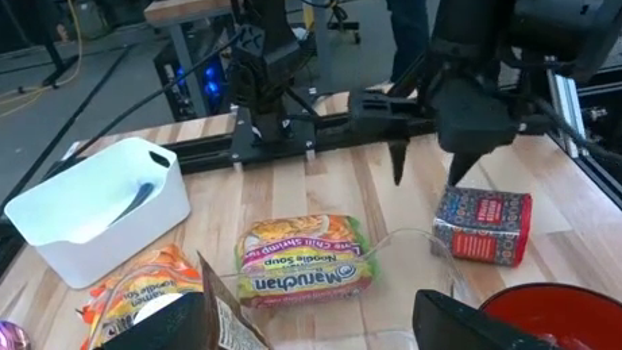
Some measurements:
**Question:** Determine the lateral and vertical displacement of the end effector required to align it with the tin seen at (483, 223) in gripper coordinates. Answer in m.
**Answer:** The in-plane displacement from the gripper axis to the tin seen at (483, 223) amounts to 0.184 metres to the right and 0.074 metres down.

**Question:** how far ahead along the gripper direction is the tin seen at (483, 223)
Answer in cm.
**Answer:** 29.4 centimetres along the approach axis.

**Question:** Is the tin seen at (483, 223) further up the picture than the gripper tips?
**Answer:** Yes.

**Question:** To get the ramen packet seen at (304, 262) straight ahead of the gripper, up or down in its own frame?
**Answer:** For pointing at the ramen packet seen at (304, 262), the required vertical shift in the gripper's frame is down.

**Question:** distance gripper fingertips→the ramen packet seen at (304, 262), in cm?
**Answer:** Around 30.8 centimetres to the ramen packet seen at (304, 262).

